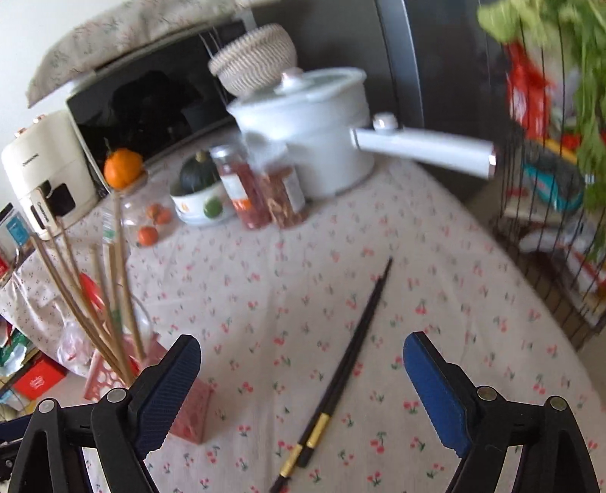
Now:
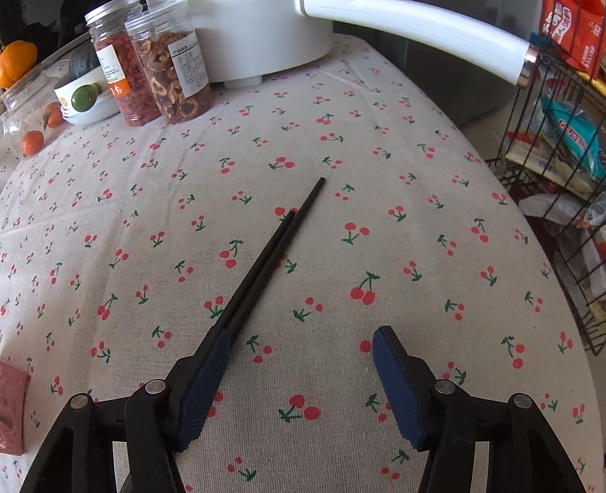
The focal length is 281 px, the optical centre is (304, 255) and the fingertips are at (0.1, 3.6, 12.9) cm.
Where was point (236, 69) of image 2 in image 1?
[320, 189]
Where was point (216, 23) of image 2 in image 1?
[305, 159]
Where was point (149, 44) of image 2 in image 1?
[268, 177]
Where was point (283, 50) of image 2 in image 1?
[348, 173]
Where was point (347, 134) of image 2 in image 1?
[399, 227]
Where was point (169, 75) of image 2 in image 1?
[282, 198]
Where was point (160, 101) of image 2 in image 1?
[275, 215]
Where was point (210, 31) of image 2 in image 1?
[301, 165]
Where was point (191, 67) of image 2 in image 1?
[296, 191]
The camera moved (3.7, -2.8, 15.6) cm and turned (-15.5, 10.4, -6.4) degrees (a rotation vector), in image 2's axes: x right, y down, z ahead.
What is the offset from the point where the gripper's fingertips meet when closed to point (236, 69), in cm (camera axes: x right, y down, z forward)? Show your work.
Same point in image 1: (320, 189)
Lens distortion: too large to triangulate
Depth ≈ 23.5 cm
Right of the camera ≈ -7.0 cm
Down from the camera ≈ -18.9 cm
From the fingertips = (right, down, depth) − fingertips = (-7.0, -18.9, 23.5) − (0.1, 3.6, 12.9) = (-7.1, -22.5, 10.6) cm
If I closed now, would that point be between the fingertips? no
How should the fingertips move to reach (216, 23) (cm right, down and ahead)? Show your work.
Same point in image 1: (305, 159)
Lens distortion: too large to triangulate
Depth ≈ 18.2 cm
Right of the camera ≈ -8.1 cm
Down from the camera ≈ -21.2 cm
From the fingertips = (right, down, depth) − fingertips = (-8.1, -21.2, 18.2) − (0.1, 3.6, 12.9) = (-8.2, -24.8, 5.3) cm
If I closed now, would that point be between the fingertips? no
